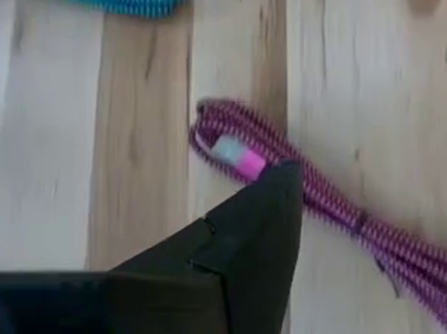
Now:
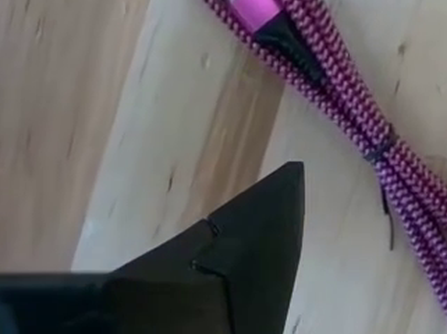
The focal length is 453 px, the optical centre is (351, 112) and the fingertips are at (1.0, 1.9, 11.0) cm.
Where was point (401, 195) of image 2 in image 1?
[387, 257]
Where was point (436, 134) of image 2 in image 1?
[399, 203]
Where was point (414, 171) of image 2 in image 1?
[390, 238]
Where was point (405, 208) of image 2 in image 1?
[394, 265]
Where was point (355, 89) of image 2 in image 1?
[328, 196]
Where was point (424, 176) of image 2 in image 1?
[399, 239]
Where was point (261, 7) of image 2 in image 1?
[253, 164]
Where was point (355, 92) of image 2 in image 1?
[328, 197]
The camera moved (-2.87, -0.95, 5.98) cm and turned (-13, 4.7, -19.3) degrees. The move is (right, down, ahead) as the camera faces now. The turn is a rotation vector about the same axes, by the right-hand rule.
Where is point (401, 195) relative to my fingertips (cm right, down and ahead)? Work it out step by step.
Same point in image 1: (387, 257)
Lens distortion: small
Corrected for the turn = (387, 257) rotated by (13, -4.7, 19.3) degrees = (319, 149)
Parallax in x = 319 - 401 = -82 px
Pixels from centre = 319 - 351 = -32 px
Depth = (focal length * move right - pixels from centre * move ahead) / parallax = (453 * (-2.87) - (-32) * 5.98) / (-82) = (-1300.11 - (-191.36)) / (-82) = -1108.75 / (-82) = 13.5 cm
Right of the camera = (x - centre x) * depth / focal length = (401 - 351) * 13.5 / 453 = 1.5 cm
Down from the camera = (y - centre y) * depth / focal length = (195 - 112) * 13.5 / 453 = 2.5 cm
Offset = (right, down, depth) - fingertips = (1.5, 2.5, 13.5) - (1.0, 1.9, 11.0) = (0.5, 0.6, 2.5) cm
Between the fingers? no
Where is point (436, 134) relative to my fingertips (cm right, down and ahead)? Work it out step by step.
Same point in image 1: (399, 203)
Lens distortion: small
Corrected for the turn = (399, 203) rotated by (13, -4.7, 19.3) degrees = (347, 105)
Parallax in x = 347 - 436 = -89 px
Pixels from centre = 347 - 351 = -4 px
Depth = (focal length * move right - pixels from centre * move ahead) / parallax = (453 * (-2.87) - (-4) * 5.98) / (-89) = (-1300.11 - (-23.92)) / (-89) = -1276.19 / (-89) = 14.3 cm
Right of the camera = (x - centre x) * depth / focal length = (436 - 351) * 14.3 / 453 = 2.7 cm
Down from the camera = (y - centre y) * depth / focal length = (134 - 112) * 14.3 / 453 = 0.7 cm
Offset = (right, down, depth) - fingertips = (2.7, 0.7, 14.3) - (1.0, 1.9, 11.0) = (1.7, -1.2, 3.3) cm
Between the fingers? no
